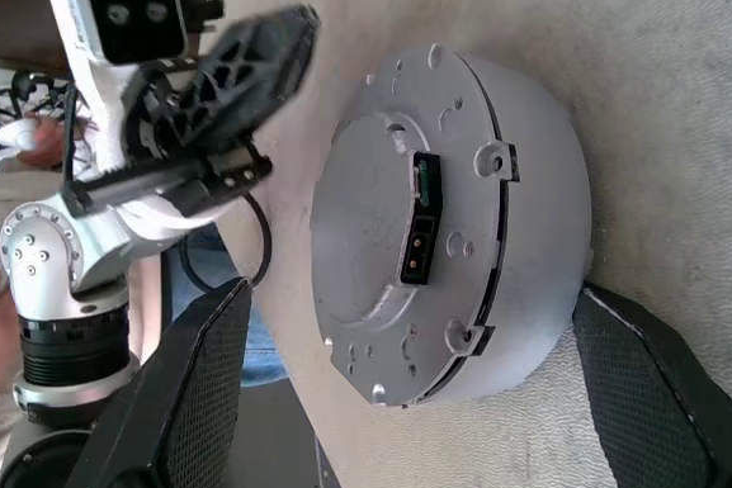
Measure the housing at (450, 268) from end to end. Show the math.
Actual size ≈ 7.7 cm
Edge pixels: (450, 51), (450, 399)
Size in the image = 399 − 51 = 348 px
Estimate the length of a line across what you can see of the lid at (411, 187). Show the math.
Actual size ≈ 8.5 cm
Edge pixels: (380, 402), (432, 47)
Size in the image = √((432 − 380)² + (402 − 47)²) = 359 px
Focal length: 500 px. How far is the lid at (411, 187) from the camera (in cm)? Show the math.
Depth = focal length × actual size ÷ size in the image = 500 × 8.5 ÷ 359 = 11.8 cm
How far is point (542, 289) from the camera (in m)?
0.098
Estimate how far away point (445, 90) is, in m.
0.110
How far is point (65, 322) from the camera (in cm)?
25.2
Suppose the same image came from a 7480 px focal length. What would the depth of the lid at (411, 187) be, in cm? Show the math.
Depth = focal length × actual size ÷ size in the image = 7480 × 8.5 ÷ 359 = 177.1 cm
